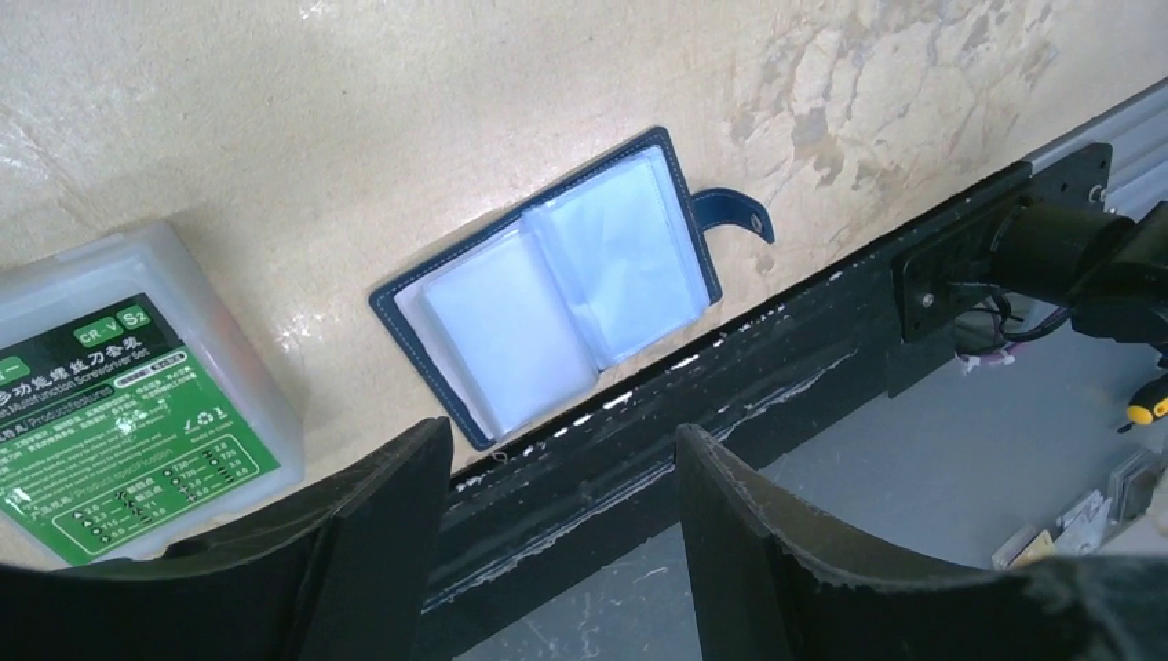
Horizontally in the photo, is the path from the green label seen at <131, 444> to the card holder seen at <581, 276> to the right or to the left?
1) left
2) right
2) right
Up or down in the image: which way must the green label move to reach the card holder seen at <581, 276>?
1) down
2) up
2) up
